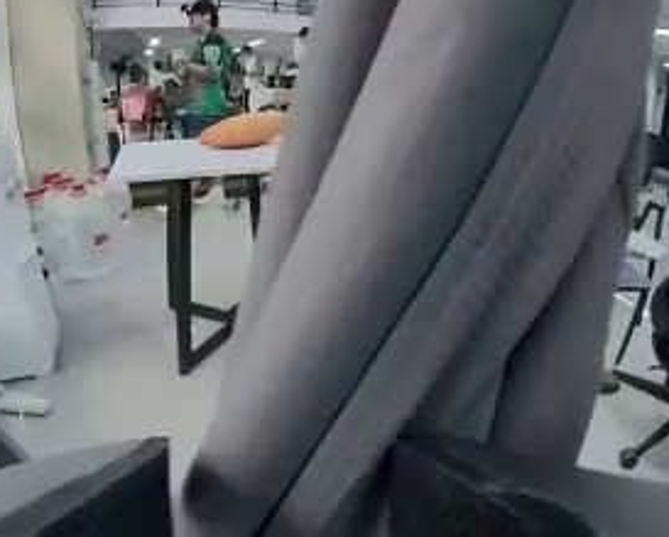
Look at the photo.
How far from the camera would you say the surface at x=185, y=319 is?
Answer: Roughly 1163 millimetres.
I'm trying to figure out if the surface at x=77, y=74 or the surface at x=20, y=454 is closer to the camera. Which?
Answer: The surface at x=20, y=454.
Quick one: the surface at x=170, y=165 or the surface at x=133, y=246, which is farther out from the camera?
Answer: The surface at x=133, y=246.
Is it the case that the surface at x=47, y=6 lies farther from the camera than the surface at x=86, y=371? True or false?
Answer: True.
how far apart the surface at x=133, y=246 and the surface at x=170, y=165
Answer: Roughly 1542 millimetres.
